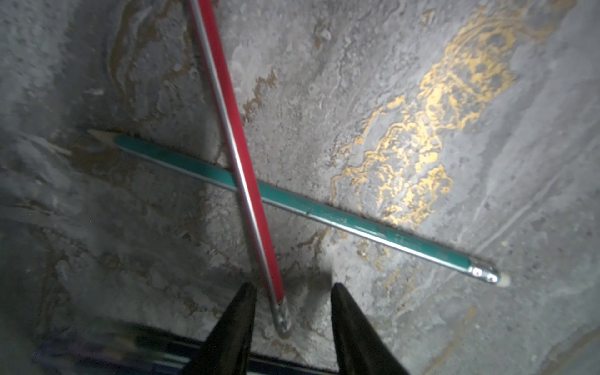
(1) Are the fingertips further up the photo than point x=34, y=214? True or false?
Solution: False
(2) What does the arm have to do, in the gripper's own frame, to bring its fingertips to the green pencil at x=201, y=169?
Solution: Left 39 millimetres, up 52 millimetres and forward 16 millimetres
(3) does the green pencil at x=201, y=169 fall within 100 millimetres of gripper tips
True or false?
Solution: True
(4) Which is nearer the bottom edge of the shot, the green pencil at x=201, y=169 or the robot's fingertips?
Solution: The robot's fingertips
